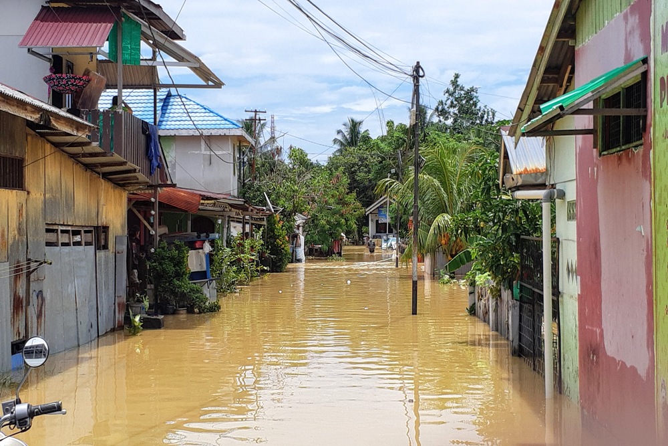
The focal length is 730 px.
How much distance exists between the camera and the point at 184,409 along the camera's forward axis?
9.45 metres

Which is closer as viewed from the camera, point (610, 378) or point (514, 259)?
point (610, 378)

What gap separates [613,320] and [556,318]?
8.87ft

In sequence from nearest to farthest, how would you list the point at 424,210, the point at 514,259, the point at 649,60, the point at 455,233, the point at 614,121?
the point at 649,60 < the point at 614,121 < the point at 514,259 < the point at 455,233 < the point at 424,210

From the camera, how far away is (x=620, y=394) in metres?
7.29

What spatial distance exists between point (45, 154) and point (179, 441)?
6.80 metres

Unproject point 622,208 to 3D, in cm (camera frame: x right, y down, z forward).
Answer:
(287, -14, 723)

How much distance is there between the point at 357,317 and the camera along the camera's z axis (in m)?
19.2

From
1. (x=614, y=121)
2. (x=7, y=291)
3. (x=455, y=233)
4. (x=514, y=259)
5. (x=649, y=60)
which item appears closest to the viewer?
(x=649, y=60)

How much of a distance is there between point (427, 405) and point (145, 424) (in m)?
3.71

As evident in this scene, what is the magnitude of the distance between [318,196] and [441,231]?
82.2 ft

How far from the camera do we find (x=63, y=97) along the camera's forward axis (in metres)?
16.2

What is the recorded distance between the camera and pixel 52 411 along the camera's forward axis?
4184mm

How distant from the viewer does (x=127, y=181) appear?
16609mm

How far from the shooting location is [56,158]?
520 inches

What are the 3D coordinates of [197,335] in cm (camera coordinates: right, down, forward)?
(-301, 247, 1596)

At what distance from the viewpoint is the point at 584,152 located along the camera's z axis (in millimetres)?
8609

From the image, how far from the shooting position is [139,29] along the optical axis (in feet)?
52.3

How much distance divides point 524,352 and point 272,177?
113 feet

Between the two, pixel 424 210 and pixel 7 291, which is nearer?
pixel 7 291

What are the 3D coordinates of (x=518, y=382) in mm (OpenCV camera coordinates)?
(2851, 2464, 11195)

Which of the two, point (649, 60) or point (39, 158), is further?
point (39, 158)

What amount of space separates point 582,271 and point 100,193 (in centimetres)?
1059
